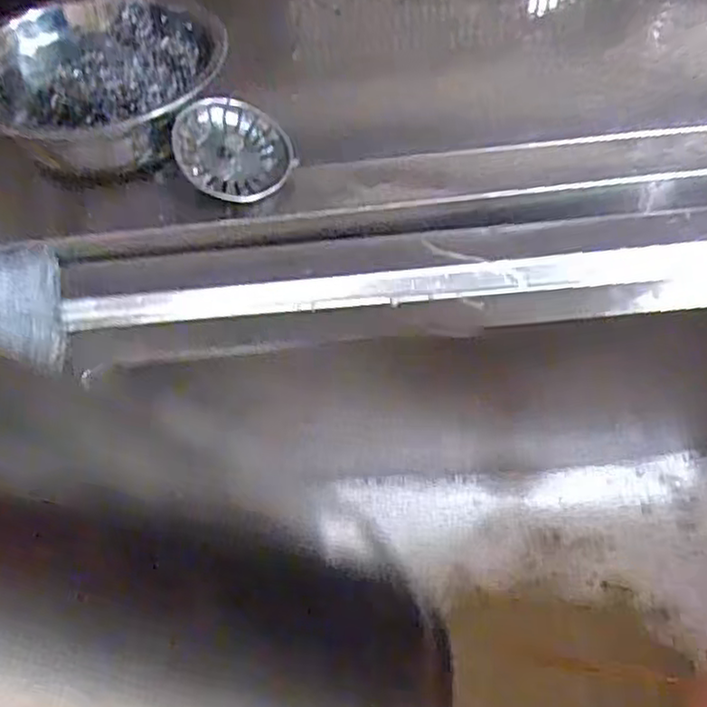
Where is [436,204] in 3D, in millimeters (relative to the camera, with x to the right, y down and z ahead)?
(52, -94, 451)

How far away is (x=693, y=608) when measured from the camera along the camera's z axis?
49.6 centimetres

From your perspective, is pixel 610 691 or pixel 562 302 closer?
pixel 562 302

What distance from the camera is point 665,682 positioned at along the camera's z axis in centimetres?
47.4

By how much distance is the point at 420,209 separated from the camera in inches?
17.72

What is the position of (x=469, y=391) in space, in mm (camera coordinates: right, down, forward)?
(78, 25, 476)

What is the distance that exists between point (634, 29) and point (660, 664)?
2.929 ft

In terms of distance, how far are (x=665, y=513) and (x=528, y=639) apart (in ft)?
0.468

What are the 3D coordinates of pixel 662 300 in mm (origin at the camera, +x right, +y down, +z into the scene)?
(183, -31, 421)

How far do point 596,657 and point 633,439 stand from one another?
16.6 centimetres

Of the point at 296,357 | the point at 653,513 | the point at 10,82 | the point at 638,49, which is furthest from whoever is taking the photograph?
the point at 638,49

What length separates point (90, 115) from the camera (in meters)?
0.434

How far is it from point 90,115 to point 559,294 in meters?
0.304

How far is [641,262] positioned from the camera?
1.426 ft

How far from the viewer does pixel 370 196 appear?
17.96 inches

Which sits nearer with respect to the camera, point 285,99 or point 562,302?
point 562,302

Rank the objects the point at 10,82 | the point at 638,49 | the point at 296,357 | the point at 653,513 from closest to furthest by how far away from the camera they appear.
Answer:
the point at 296,357, the point at 10,82, the point at 653,513, the point at 638,49

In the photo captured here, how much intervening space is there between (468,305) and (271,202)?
140 mm

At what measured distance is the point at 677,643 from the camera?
0.486m

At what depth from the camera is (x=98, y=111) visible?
432mm

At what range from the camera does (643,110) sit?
119.7 centimetres

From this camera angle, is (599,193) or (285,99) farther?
(285,99)

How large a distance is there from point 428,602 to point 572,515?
0.422 feet
